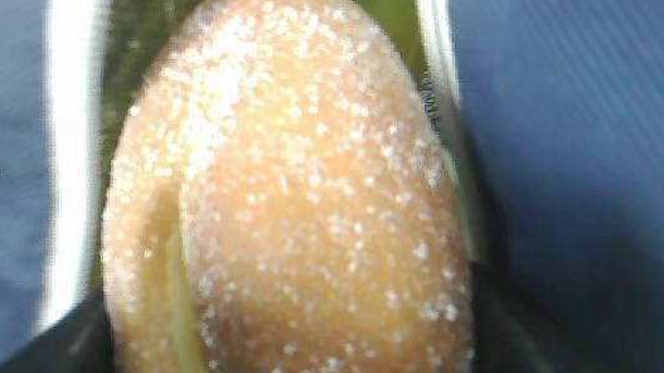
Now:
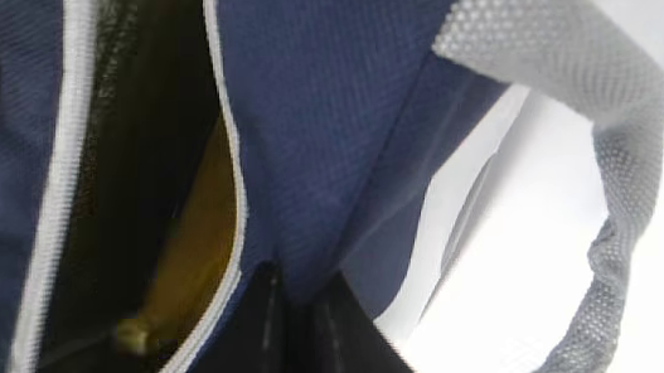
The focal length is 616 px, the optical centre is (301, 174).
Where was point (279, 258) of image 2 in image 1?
moved
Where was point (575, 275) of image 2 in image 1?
out of view
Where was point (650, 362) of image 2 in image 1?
out of view
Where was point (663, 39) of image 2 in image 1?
out of view
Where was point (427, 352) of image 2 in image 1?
out of view
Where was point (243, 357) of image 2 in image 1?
on the gripper
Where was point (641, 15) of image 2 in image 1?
out of view
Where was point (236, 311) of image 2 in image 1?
on the gripper
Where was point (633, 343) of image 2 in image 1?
out of view
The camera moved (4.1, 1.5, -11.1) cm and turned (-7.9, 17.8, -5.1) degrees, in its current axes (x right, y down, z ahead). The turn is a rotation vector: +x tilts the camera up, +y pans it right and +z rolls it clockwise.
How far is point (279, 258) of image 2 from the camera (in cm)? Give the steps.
In image 1: it moved, so can't triangulate
Estimated depth ~ 11.2 cm
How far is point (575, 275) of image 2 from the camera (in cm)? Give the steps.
In image 1: out of view, so can't triangulate
Estimated depth ~ 30.4 cm
